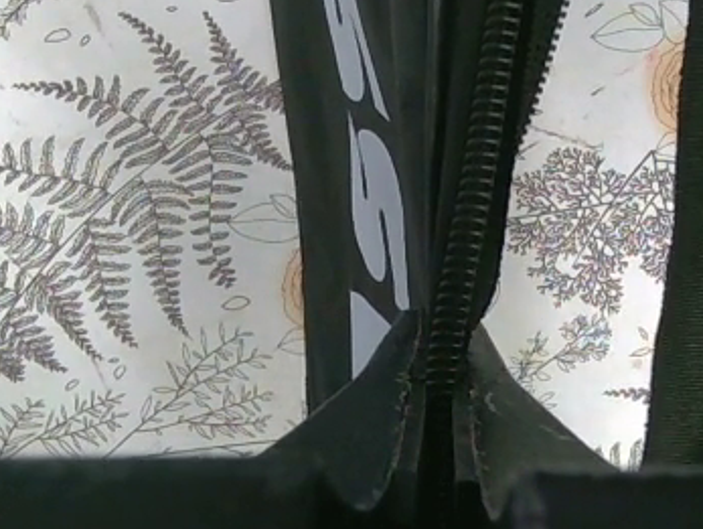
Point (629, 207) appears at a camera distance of 0.27 metres.
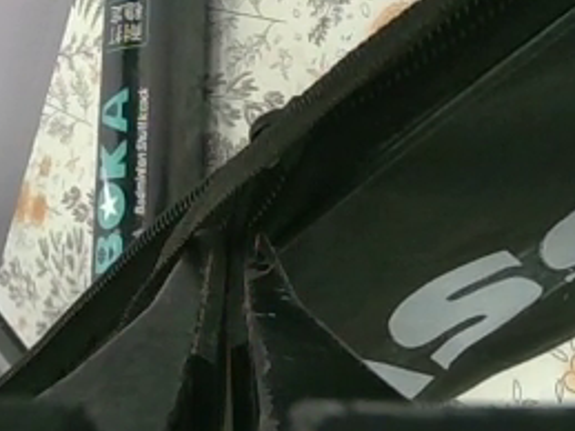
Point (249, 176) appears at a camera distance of 0.14 metres.
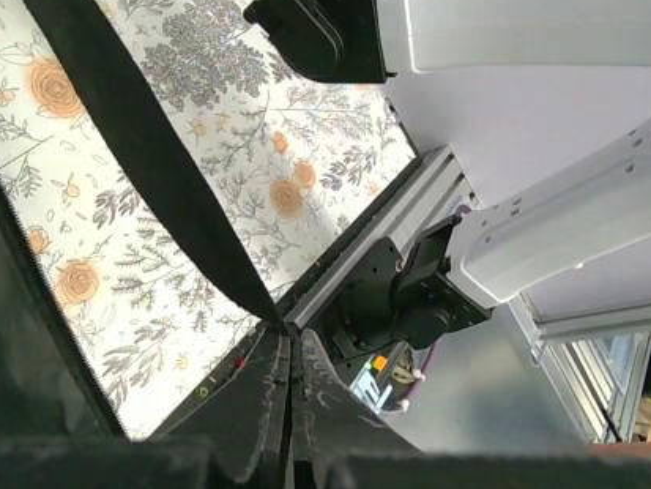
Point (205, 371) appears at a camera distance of 0.46 metres.
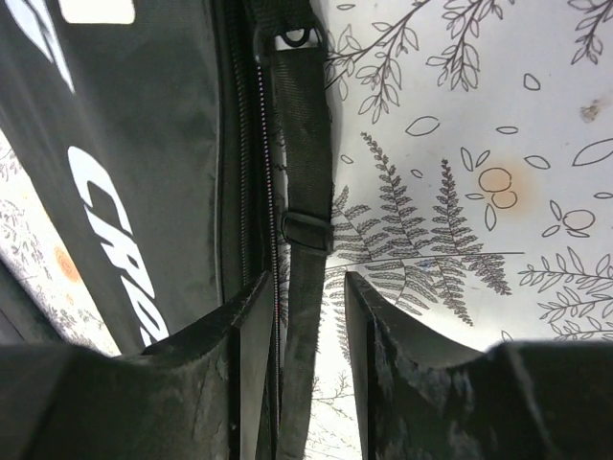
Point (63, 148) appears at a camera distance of 0.20 metres.
